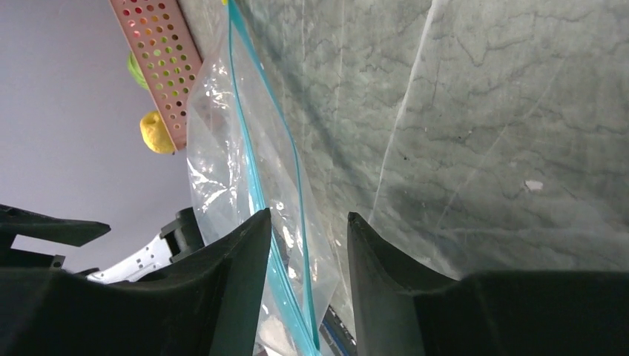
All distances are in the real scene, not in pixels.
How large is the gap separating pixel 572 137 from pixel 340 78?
0.096 metres

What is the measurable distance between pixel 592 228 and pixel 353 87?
96mm

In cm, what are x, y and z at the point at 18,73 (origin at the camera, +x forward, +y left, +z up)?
(60.1, 56.9, 19.5)

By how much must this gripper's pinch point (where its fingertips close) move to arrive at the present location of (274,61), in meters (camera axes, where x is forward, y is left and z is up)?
(0.061, 0.024, 0.094)

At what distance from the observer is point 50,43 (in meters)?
0.605

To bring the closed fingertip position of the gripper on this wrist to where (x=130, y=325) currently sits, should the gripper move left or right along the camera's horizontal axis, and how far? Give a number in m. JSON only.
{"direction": "left", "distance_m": 0.020}

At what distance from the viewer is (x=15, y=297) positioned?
0.031m

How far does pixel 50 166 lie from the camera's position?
683mm

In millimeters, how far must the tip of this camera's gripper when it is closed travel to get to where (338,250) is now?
107

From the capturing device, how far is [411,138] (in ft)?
0.387

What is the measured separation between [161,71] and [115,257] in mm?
606

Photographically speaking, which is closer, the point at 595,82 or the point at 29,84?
the point at 595,82

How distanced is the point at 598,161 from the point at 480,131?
28mm

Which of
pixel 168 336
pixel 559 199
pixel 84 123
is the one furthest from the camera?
pixel 84 123

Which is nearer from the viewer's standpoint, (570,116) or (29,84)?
(570,116)

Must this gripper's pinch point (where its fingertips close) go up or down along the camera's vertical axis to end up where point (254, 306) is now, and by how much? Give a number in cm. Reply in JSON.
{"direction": "down", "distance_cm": 2.5}

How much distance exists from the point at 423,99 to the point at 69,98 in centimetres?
78.6

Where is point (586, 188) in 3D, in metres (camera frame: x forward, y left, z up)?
(0.071, -0.059, -0.003)

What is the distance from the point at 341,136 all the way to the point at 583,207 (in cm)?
11.0

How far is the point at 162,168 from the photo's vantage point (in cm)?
79.6

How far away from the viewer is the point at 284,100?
0.225 meters

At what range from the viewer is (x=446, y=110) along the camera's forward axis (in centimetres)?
9.8

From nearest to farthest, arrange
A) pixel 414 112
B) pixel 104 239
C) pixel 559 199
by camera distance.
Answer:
pixel 559 199
pixel 414 112
pixel 104 239

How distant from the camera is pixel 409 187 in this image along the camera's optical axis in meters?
0.131

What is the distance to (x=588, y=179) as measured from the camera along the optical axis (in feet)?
0.228

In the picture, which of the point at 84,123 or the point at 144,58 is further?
the point at 84,123

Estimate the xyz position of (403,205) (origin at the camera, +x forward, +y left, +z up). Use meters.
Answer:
(0.140, -0.036, -0.012)
